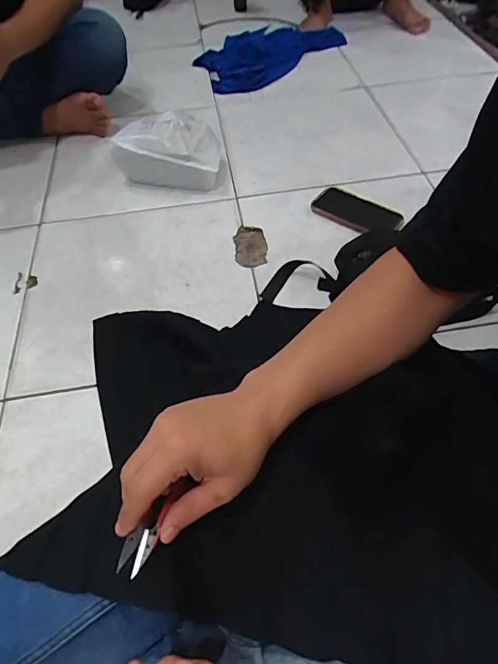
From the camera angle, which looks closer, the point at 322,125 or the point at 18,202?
the point at 18,202

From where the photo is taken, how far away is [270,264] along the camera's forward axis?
762 millimetres

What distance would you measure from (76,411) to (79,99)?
0.694m

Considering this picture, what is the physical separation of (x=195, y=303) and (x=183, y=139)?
34.3 cm

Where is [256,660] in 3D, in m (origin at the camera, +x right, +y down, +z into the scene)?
(0.006, 0.252, 0.337)

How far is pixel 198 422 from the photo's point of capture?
12.41 inches

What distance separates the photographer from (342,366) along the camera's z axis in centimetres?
38.2

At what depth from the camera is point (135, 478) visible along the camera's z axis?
1.007 feet

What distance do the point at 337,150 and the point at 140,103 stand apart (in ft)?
1.736

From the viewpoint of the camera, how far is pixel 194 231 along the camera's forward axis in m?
0.825

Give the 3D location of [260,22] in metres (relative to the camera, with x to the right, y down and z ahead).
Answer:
(0.036, -0.972, 1.383)

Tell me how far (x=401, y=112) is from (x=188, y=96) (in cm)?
52.4

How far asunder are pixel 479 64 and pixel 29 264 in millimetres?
1276

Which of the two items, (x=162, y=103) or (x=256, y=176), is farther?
(x=162, y=103)

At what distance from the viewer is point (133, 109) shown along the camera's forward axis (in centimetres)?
111.1

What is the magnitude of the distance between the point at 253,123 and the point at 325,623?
0.992 m

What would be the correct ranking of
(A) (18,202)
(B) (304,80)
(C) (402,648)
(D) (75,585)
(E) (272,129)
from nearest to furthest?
(C) (402,648)
(D) (75,585)
(A) (18,202)
(E) (272,129)
(B) (304,80)

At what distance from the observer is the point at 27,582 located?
1.208ft

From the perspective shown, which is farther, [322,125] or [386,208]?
[322,125]

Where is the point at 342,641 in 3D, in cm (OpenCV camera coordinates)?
(7.2, 23.9, 34.0)

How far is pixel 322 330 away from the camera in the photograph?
1.291 feet

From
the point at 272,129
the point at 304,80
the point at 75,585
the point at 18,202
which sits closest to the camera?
the point at 75,585

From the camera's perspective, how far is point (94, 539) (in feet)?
1.281
